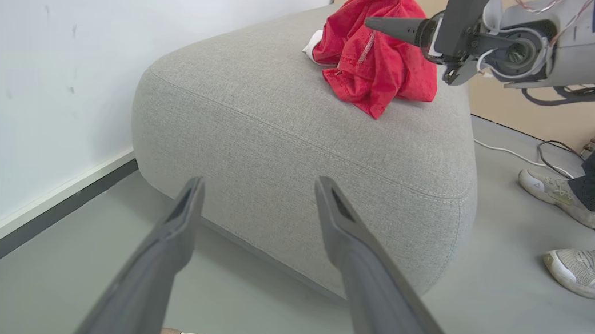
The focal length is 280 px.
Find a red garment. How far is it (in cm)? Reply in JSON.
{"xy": [383, 70], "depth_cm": 35.8}
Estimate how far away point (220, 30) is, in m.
0.740
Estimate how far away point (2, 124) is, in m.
0.392
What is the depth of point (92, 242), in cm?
52.6
